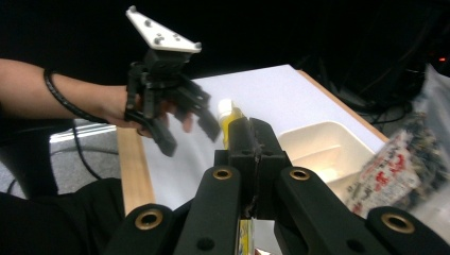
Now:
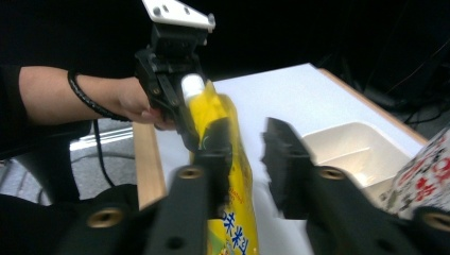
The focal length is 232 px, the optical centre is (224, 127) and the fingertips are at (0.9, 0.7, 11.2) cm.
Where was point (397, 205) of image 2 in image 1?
[361, 195]
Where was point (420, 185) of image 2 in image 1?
[380, 177]
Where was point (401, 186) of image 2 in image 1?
[365, 179]
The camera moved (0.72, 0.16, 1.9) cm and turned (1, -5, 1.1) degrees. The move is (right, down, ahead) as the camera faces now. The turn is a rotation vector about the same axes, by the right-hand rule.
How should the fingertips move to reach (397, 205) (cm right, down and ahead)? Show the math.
Same point in image 1: (361, 195)
Lens distortion: small
With the camera's turn undone = (361, 195) rotated by (-1, 5, -1.1) degrees = (392, 201)
Parallax in x = 392 - 397 = -5 px, too small to triangulate
Estimated depth ≈ 26.1 cm
Right of the camera ≈ 19.7 cm
Down from the camera ≈ 8.9 cm
From the fingertips = (right, down, depth) - fingertips = (19.7, 8.9, 26.1) - (0.9, 0.7, 11.2) = (18.8, 8.2, 14.9) cm
If I closed now, would that point be between the fingertips? no
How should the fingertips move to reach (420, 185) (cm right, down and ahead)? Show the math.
Same point in image 1: (380, 177)
Lens distortion: small
With the camera's turn undone = (380, 177) rotated by (-1, 5, -1.1) degrees = (413, 181)
Parallax in x = 413 - 420 = -7 px, too small to triangulate
Estimated depth ≈ 23.6 cm
Right of the camera ≈ 20.2 cm
Down from the camera ≈ 6.0 cm
From the fingertips = (right, down, depth) - fingertips = (20.2, 6.0, 23.6) - (0.9, 0.7, 11.2) = (19.3, 5.3, 12.4) cm
If I closed now, would that point be between the fingertips? no
